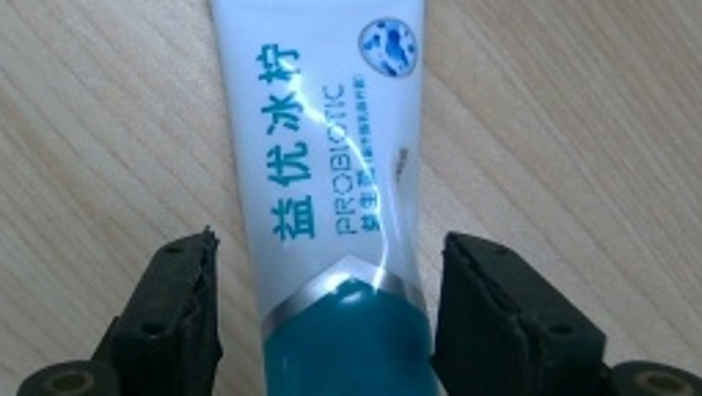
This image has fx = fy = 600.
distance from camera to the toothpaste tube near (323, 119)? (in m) 0.113 m, roughly.
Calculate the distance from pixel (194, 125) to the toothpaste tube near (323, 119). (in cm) Straight line: 3.1 cm.
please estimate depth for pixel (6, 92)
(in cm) 12.0 cm, roughly.
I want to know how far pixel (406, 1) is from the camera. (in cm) 12.4 cm.
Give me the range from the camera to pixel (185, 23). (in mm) Roughly 127 mm.
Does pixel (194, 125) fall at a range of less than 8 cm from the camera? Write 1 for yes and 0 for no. 0
